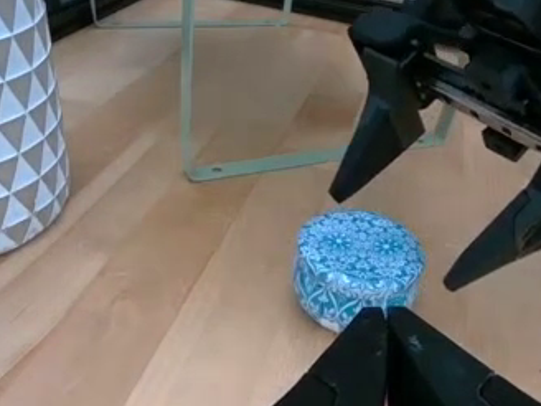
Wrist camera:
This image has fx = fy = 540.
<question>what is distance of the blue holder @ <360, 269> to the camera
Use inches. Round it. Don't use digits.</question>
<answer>Nine inches.</answer>
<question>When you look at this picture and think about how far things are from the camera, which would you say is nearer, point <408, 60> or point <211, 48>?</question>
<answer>Point <408, 60>.</answer>
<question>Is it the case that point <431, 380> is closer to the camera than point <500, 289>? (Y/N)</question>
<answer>Y.</answer>
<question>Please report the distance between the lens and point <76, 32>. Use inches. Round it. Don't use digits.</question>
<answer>Twenty-two inches.</answer>
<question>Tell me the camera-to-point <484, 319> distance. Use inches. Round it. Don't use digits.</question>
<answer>Eleven inches.</answer>
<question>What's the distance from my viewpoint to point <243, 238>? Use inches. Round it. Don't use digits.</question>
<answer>Twelve inches.</answer>
